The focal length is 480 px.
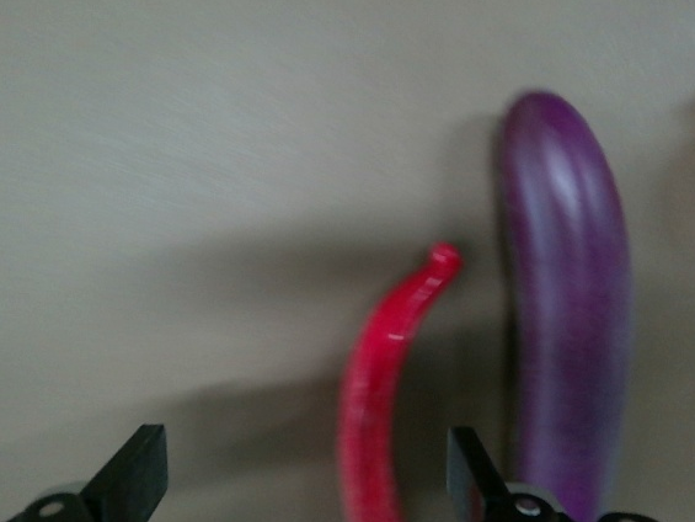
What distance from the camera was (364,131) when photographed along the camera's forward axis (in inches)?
7.13

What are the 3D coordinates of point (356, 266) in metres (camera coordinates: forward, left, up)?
(0.188, -0.003, -0.002)

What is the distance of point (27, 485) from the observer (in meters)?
0.18

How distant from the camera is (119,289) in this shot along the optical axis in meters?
0.18

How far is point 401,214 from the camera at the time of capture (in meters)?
0.19

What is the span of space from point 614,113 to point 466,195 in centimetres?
6.9

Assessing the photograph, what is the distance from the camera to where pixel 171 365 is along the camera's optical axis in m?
0.18

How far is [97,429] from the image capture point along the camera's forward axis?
7.24 inches

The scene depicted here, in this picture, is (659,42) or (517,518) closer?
(517,518)

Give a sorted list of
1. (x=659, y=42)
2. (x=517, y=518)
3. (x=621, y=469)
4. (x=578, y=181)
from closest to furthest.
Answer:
(x=517, y=518)
(x=578, y=181)
(x=659, y=42)
(x=621, y=469)

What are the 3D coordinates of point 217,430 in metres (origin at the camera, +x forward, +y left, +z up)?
(0.190, 0.052, -0.068)

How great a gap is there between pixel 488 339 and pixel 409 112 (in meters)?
0.10

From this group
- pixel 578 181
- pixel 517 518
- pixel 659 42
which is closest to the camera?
pixel 517 518

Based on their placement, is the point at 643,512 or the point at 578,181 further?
the point at 643,512

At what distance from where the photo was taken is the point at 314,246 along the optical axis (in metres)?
0.18

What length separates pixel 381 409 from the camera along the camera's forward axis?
7.03 inches

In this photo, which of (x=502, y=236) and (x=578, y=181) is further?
(x=502, y=236)

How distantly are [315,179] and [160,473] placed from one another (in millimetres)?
112

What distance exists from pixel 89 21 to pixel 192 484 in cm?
17.9

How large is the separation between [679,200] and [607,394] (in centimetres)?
9.2

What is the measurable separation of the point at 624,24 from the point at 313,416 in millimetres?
199

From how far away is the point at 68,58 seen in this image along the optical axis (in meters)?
0.17

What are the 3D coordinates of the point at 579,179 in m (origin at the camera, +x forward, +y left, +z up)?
(0.157, -0.076, 0.027)
